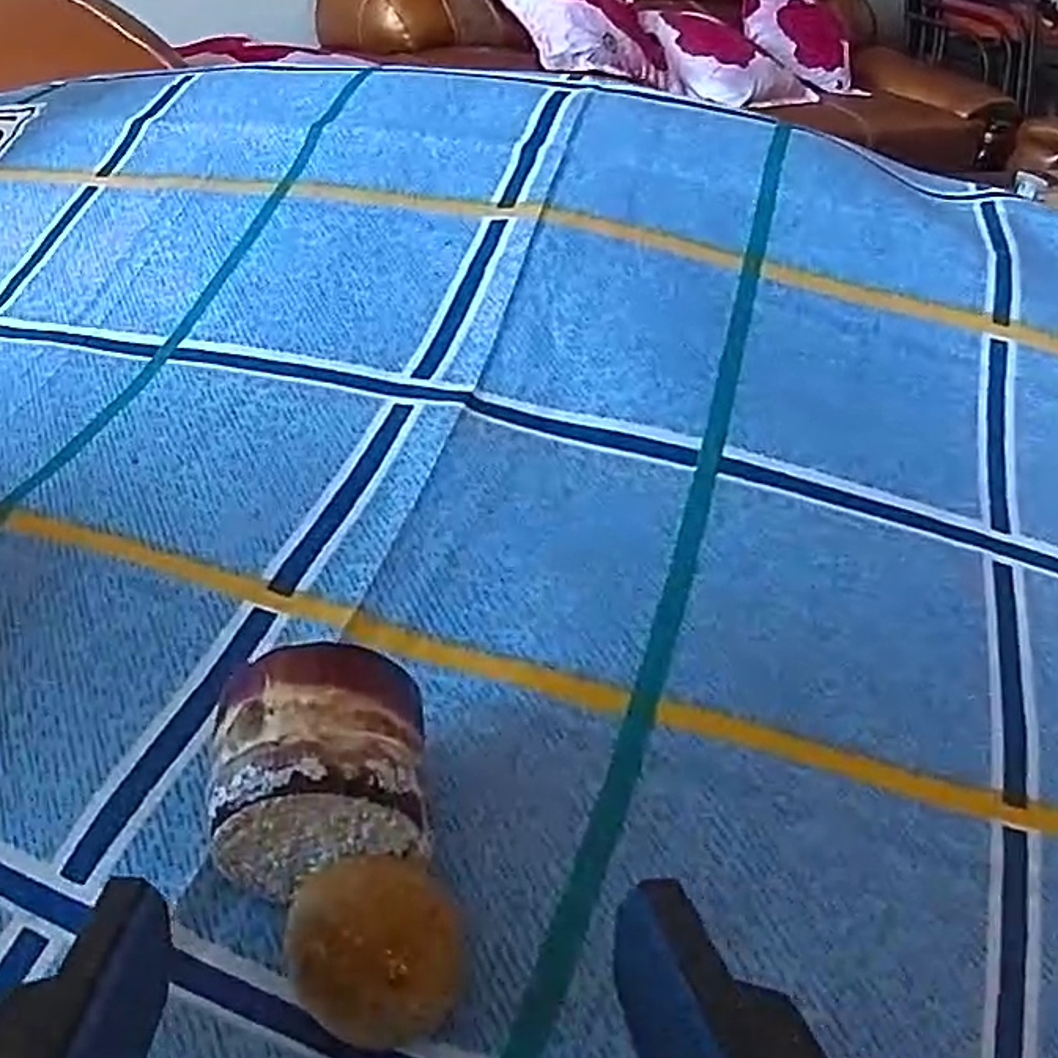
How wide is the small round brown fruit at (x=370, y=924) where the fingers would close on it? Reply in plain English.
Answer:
That'd be about 0.024 metres.
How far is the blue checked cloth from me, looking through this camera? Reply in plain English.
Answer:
Roughly 0.199 metres from the viewpoint.
